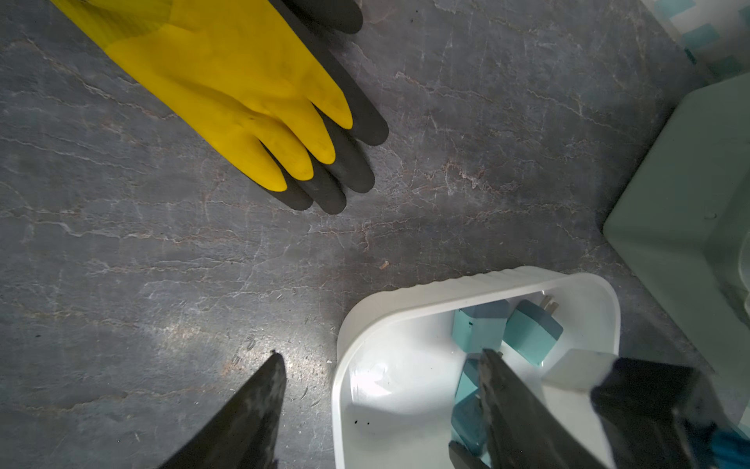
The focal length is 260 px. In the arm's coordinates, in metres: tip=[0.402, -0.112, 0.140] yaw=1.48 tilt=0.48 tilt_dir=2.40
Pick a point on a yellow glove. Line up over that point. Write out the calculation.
Yellow glove: at (222, 57)
Spot straight below the gripper: (332, 280)
Error right in the picture ≈ -0.066 m
Error up in the picture ≈ 0.140 m
Picture right, in the arm's axes = (cos(yaw), sin(yaw)) = (cos(1.48), sin(1.48)) = (0.091, 0.996)
Picture up, in the arm's axes = (-sin(yaw), cos(yaw)) = (-0.996, 0.091)
Move = error right × picture right + error up × picture up = -0.066 × (0.091, 0.996) + 0.140 × (-0.996, 0.091) = (-0.145, -0.053) m
Goal = tip + move = (0.402, -0.112) + (-0.145, -0.053) = (0.257, -0.165) m
Length of the move = √((-0.145)² + (-0.053)²) = 0.154 m
Lined up before the move (within 0.02 m)? 0.154 ≥ 0.02, so no
